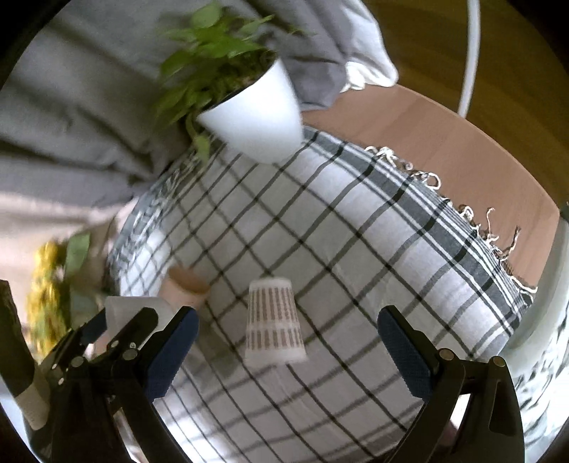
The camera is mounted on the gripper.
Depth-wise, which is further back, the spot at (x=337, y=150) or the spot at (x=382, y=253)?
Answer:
the spot at (x=337, y=150)
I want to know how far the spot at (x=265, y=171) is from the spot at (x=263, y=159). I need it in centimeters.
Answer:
~2.1 centimetres
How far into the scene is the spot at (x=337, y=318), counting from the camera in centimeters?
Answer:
~25.0 centimetres
